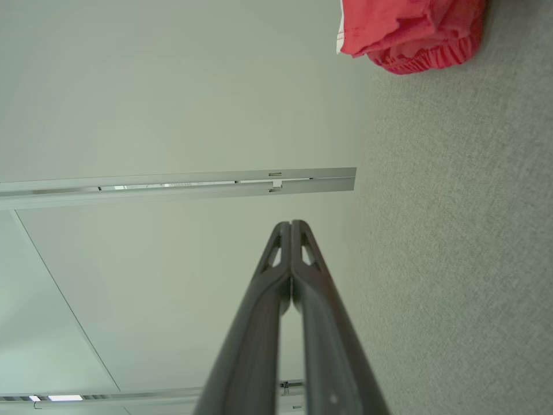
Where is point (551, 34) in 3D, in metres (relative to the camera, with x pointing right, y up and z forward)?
(0.122, 0.077, 0.118)

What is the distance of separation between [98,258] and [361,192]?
905 mm

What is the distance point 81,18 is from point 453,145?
0.769 meters

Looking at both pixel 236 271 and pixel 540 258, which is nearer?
pixel 540 258

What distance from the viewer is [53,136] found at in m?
0.729

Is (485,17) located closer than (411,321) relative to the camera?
Yes

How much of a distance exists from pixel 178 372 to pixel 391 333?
4.242ft

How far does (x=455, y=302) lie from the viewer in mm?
192

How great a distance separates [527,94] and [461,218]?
0.081 meters

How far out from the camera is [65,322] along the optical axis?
1024 millimetres

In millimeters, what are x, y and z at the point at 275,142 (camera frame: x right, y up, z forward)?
(-3, 171, 751)

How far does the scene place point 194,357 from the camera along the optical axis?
1.235 m

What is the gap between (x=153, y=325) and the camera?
43.89 inches

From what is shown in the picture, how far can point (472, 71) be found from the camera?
16.8 centimetres

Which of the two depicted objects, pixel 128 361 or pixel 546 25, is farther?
pixel 128 361

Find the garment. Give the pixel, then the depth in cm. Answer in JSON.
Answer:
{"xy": [408, 32], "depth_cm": 13.8}

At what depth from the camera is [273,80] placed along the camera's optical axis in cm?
67.1

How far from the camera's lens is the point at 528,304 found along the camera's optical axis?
0.450 feet
